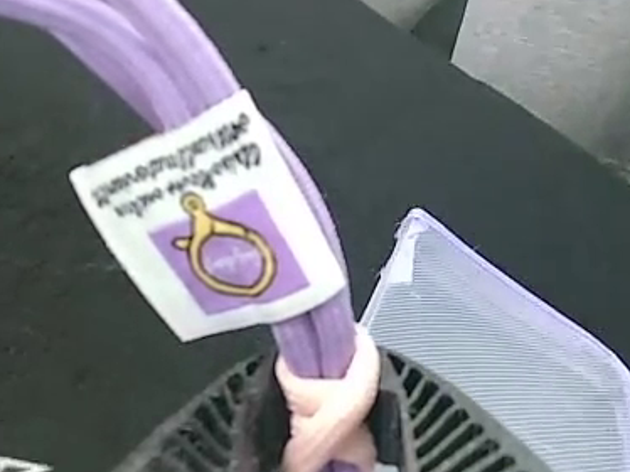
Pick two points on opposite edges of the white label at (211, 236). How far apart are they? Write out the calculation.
Physical size: about 2.9 cm
Edges: (160, 135), (256, 322)
Size in the image = sqrt((256 - 160)^2 + (322 - 135)^2) = 210 px
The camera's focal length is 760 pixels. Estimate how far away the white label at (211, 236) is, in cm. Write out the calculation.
Depth = focal length * physical size / size in the image = 760 * 2.9 / 210 = 10.5 cm
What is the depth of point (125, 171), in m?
0.098
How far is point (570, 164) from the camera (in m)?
0.402
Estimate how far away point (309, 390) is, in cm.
11.7
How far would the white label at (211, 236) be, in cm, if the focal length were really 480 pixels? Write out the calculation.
Depth = focal length * physical size / size in the image = 480 * 2.9 / 210 = 6.6 cm
